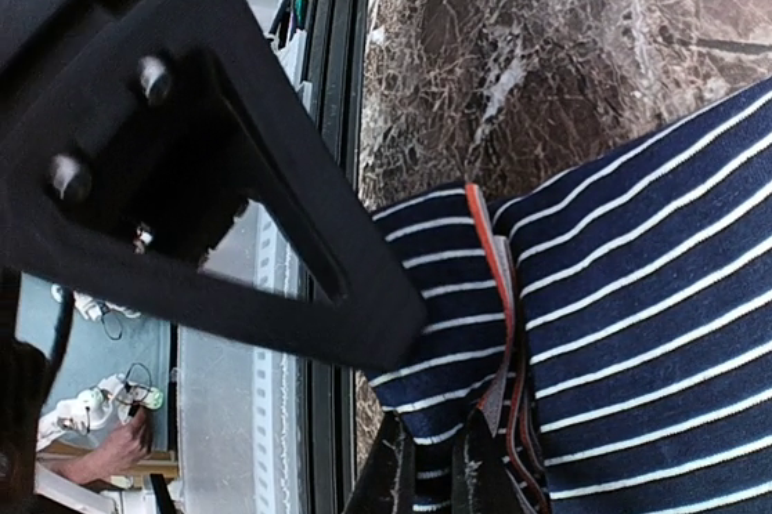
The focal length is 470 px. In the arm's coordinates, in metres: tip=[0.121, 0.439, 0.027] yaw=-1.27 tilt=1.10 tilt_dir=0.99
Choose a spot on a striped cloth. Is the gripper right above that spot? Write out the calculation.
Striped cloth: at (702, 265)
Going straight down, the gripper lands at: (475, 443)
Error right in the picture ≈ 0.056 m
Error up in the picture ≈ 0.033 m
Picture right, in the arm's axes = (cos(yaw), sin(yaw)) = (cos(-1.27), sin(-1.27)) = (0.296, -0.955)
Picture up, in the arm's axes = (-sin(yaw), cos(yaw)) = (0.955, 0.296)
Move = error right · picture right + error up · picture up = 0.056 · (0.296, -0.955) + 0.033 · (0.955, 0.296) = (0.048, -0.044) m
Goal = tip + move = (0.121, 0.439) + (0.048, -0.044) = (0.169, 0.395) m
Length of the move = √(0.048² + (-0.044)²) = 0.065 m
Lined up (within 0.02 m)? 0.065 ≥ 0.02, so no
